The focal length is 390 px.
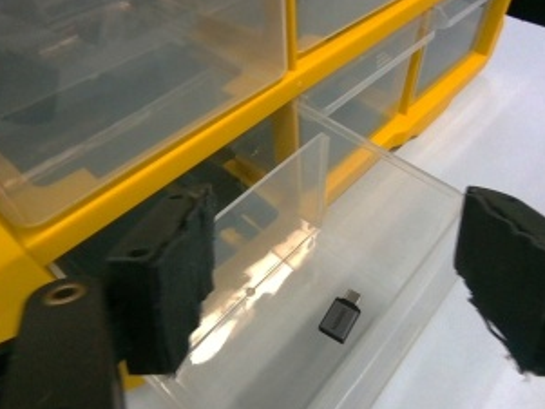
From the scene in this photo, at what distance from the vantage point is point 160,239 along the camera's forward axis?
78 millimetres

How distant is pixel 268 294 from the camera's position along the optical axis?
234 millimetres

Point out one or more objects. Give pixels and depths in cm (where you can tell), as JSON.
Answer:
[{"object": "clear plastic drawer", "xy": [388, 245]}, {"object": "small dark adapter", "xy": [337, 319], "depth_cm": 19.0}]

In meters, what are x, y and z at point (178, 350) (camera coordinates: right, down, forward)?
(-0.019, 0.029, 0.080)

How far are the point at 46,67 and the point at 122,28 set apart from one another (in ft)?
0.073

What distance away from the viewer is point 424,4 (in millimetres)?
215

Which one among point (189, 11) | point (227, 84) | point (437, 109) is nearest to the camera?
point (189, 11)

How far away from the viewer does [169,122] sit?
136mm

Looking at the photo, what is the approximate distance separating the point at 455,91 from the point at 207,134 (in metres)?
0.255

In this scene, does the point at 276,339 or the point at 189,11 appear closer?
the point at 189,11

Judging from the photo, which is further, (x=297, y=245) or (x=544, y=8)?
(x=544, y=8)

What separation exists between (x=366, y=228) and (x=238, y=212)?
0.125 m

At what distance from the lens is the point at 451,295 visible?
0.225m

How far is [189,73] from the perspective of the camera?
0.434 ft

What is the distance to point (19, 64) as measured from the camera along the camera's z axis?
96mm

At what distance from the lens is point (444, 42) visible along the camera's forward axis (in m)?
0.274

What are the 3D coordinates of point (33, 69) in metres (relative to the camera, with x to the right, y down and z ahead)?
(-0.058, -0.033, 0.099)

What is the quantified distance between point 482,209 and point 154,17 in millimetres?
102
